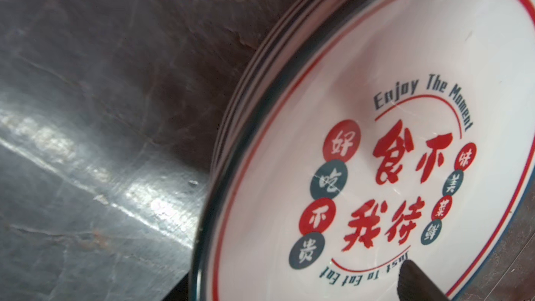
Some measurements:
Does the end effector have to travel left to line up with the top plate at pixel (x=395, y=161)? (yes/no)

No.

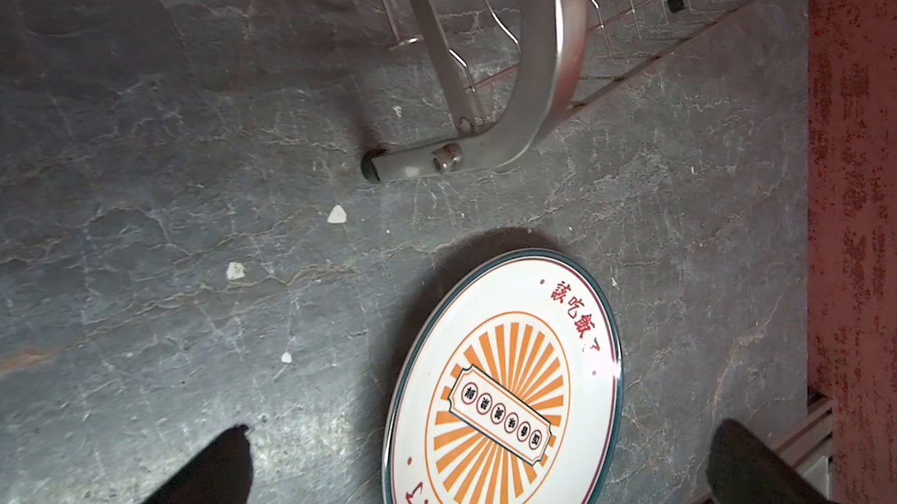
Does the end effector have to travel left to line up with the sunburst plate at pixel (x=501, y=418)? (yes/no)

No.

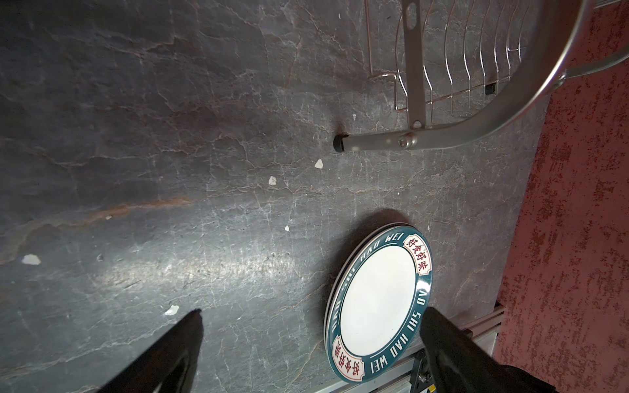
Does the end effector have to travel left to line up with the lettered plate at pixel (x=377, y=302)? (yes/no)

No.

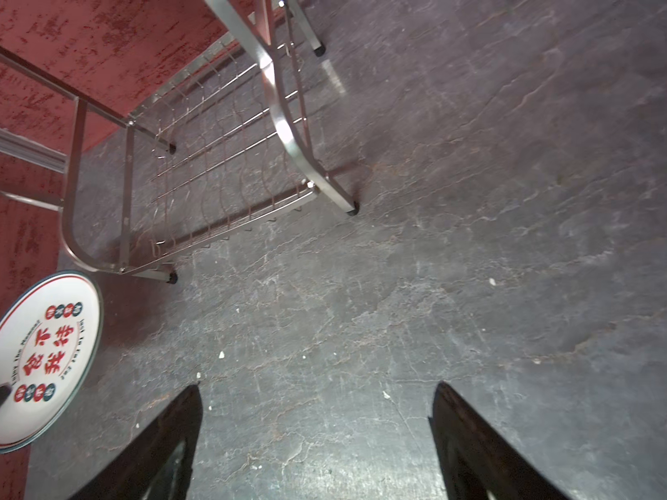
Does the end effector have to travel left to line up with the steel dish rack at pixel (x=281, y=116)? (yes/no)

Yes.

